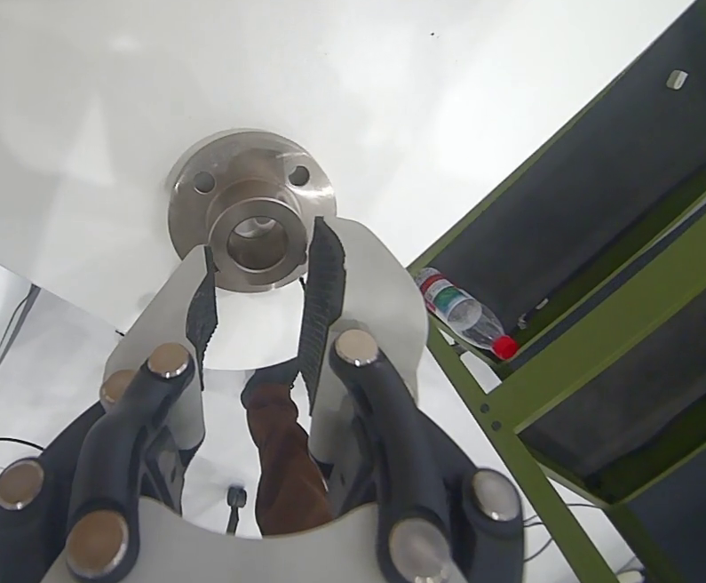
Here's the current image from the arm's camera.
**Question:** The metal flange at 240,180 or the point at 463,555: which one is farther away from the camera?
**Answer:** the metal flange at 240,180

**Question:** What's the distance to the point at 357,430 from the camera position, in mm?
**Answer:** 80 mm

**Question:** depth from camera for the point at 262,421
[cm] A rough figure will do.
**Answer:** 88 cm

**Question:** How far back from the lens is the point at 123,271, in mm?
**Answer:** 145 mm

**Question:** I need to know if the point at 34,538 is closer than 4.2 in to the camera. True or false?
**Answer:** true

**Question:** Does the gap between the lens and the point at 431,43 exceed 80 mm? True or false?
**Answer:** true

